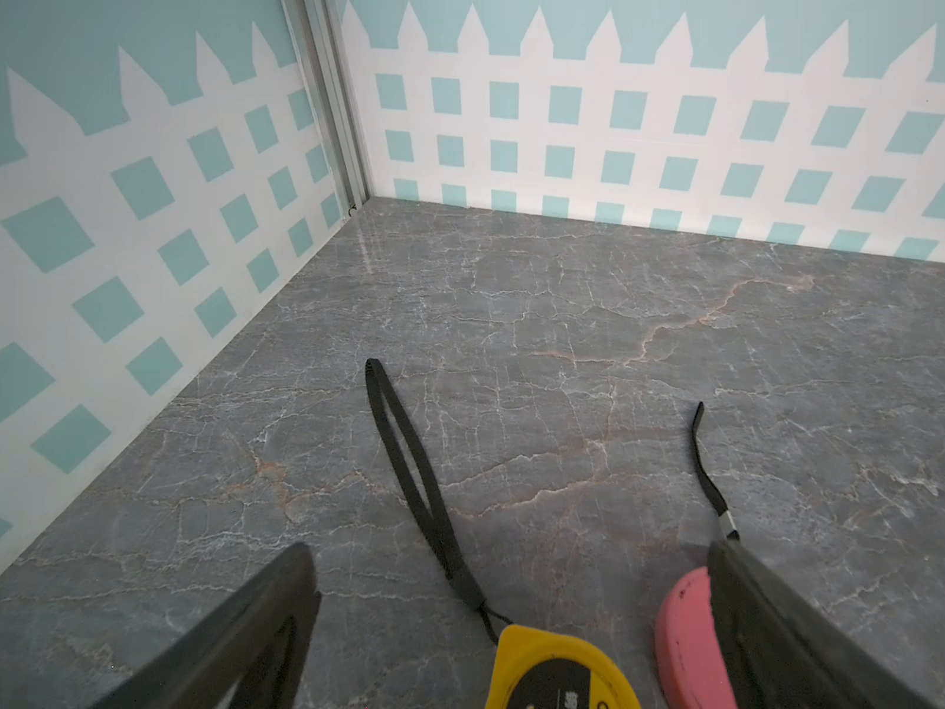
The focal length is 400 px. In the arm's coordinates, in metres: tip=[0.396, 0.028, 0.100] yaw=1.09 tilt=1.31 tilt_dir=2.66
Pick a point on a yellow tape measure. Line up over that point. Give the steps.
Yellow tape measure: at (553, 670)
Going straight down, the gripper lands at: (505, 649)
Offset right in the picture ≈ 0.016 m
Offset up in the picture ≈ -0.007 m
Picture right, in the arm's axes = (cos(yaw), sin(yaw)) = (cos(1.09), sin(1.09)) = (0.462, 0.887)
Picture up, in the arm's axes = (-sin(yaw), cos(yaw)) = (-0.887, 0.462)
Move = offset right × picture right + offset up × picture up = 0.016 × (0.462, 0.887) + (-0.007) × (-0.887, 0.462) = (0.014, 0.011) m
New position = tip + move = (0.396, 0.028) + (0.014, 0.011) = (0.410, 0.039) m
Distance to move = √(0.014² + 0.011²) = 0.018 m
Lined up before the move (within 0.02 m)? 0.018 < 0.02, so yes
